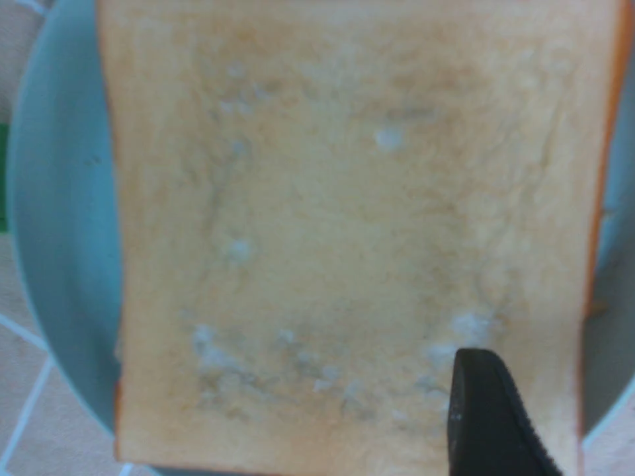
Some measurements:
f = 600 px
Operator: How far off is the point at [563, 359] from whoever took this picture?
Robot: 5.4 inches.
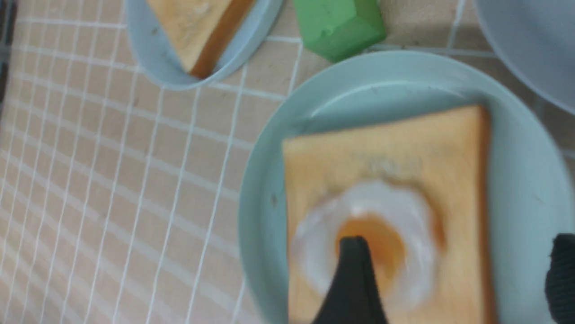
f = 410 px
Operator: How far off is the point at [3, 213] from whoever took this picture?
Robot: 23.4 inches.
